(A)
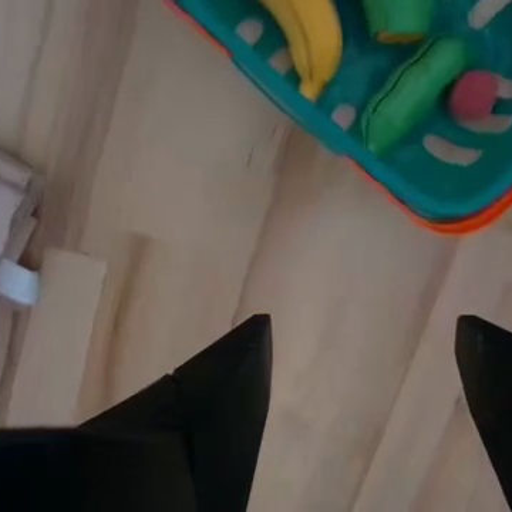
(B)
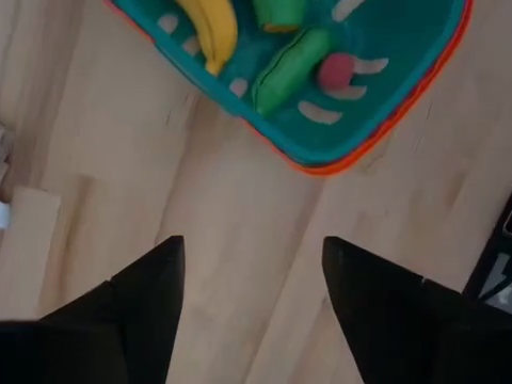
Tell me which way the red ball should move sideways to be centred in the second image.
left
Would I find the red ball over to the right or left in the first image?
right
